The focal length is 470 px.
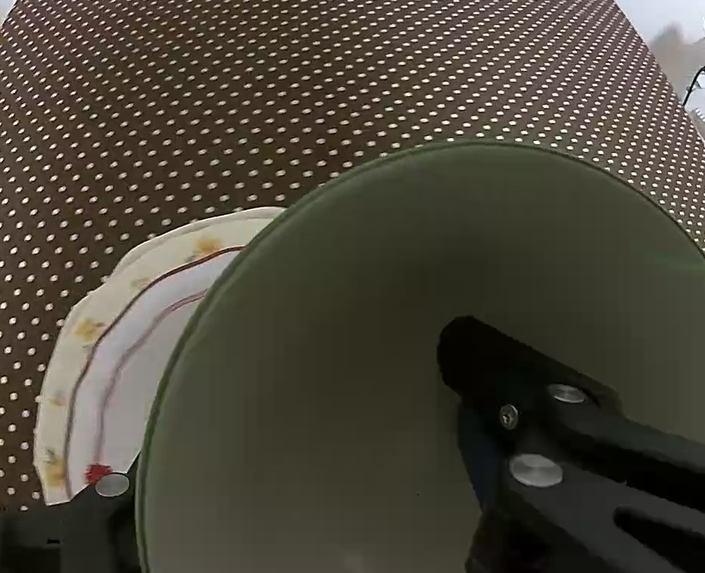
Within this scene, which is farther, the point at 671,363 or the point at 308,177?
the point at 308,177

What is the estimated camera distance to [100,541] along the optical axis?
0.06m

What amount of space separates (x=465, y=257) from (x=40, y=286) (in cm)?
23.4

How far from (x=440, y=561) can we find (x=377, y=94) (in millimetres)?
291

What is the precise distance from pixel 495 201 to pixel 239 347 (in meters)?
0.06

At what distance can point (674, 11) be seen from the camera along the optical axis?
59.6 centimetres

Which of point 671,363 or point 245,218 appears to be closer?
point 671,363

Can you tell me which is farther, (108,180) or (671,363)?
(108,180)

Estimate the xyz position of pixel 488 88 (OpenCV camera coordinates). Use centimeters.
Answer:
(10.8, -15.6, 33.7)

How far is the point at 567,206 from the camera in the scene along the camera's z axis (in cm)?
9.0

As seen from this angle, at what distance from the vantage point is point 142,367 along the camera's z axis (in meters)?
0.18

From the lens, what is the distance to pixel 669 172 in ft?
1.15

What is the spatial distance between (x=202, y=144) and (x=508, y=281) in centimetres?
22.8

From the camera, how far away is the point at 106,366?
0.564ft

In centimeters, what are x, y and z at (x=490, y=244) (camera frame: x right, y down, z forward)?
(3.0, -0.9, 9.9)

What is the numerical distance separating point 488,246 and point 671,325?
0.05m

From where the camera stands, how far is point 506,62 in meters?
0.36

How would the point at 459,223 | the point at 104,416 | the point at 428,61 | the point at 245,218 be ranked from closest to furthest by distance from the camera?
the point at 459,223
the point at 104,416
the point at 245,218
the point at 428,61

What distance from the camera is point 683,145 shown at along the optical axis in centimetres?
37.3

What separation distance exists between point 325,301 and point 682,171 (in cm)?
43.1

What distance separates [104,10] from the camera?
1.023 ft

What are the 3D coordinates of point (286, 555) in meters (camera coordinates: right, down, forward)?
(-0.014, 0.060, 0.092)

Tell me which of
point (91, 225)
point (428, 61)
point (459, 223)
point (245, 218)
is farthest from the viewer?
point (428, 61)
